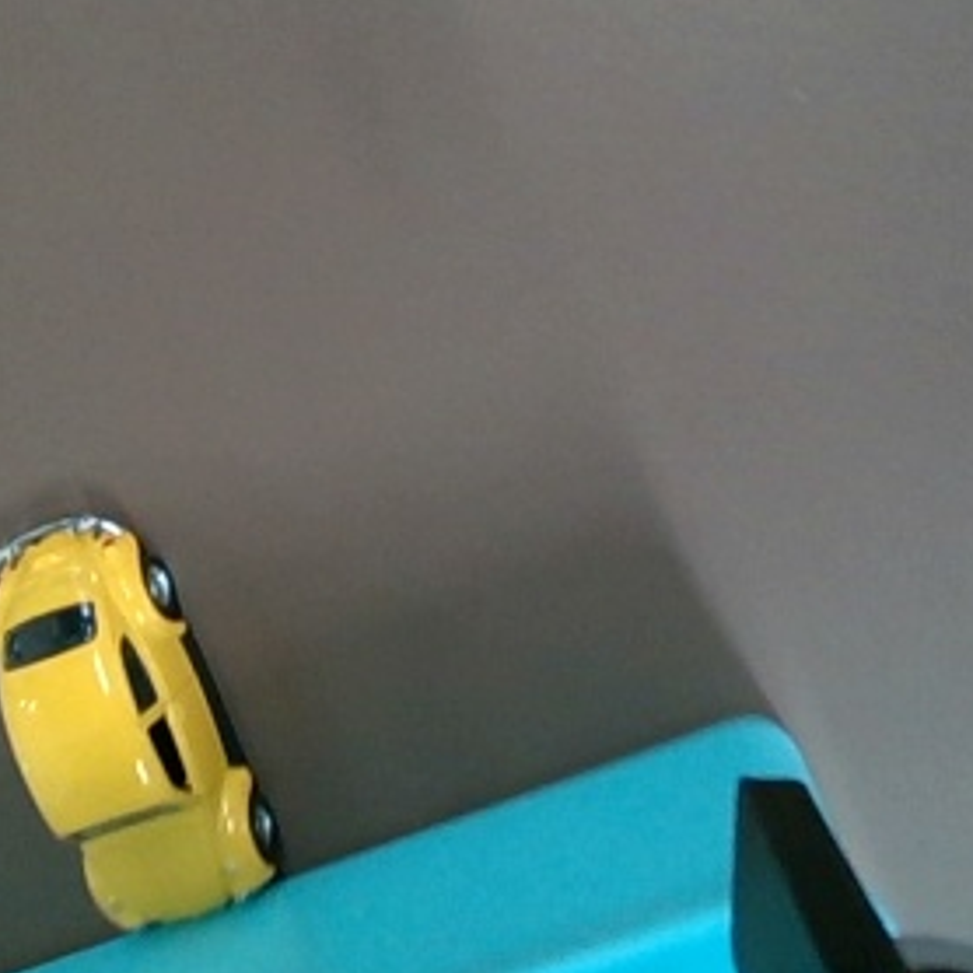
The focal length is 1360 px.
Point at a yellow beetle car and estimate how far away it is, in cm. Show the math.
Pixel: (117, 719)
Edges: (33, 528), (199, 910)
Size in pixels = sqrt((199 - 33)^2 + (910 - 528)^2) = 417 px
Actual size ≈ 10.7 cm
Depth = focal length * actual size / size in pixels = 1360 * 10.7 / 417 = 34.9 cm
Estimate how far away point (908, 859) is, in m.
0.338
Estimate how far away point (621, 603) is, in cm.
34.1
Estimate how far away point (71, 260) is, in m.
0.350
